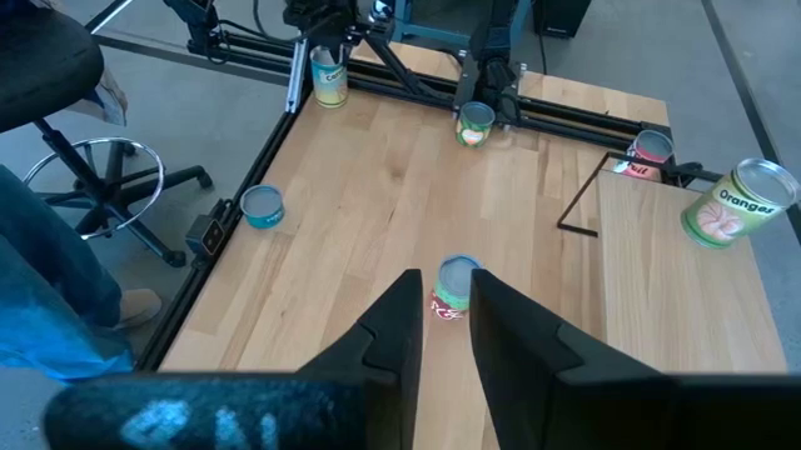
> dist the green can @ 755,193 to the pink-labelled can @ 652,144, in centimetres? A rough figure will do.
32 cm
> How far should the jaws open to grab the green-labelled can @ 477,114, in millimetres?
60 mm
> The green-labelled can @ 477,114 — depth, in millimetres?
754 mm
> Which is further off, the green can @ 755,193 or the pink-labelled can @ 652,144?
the pink-labelled can
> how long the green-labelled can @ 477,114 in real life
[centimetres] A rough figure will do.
8 cm
